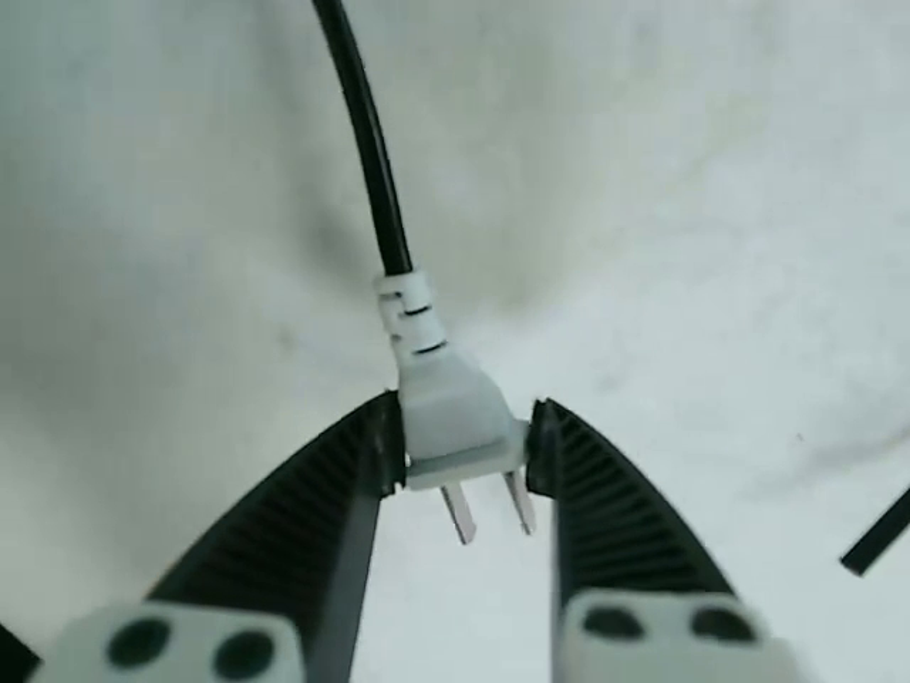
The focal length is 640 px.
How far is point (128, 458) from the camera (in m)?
0.161
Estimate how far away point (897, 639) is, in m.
0.183
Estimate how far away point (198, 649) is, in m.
0.071
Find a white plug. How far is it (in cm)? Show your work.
Position in the image: (462, 433)
Endpoints: (402, 413), (502, 397)
Size in the image = √((502 - 402)² + (413 - 397)²) = 101 px
Real size ≈ 1.9 cm
Depth = focal length × real size / size in the image = 640 × 1.9 / 101 = 12.0 cm
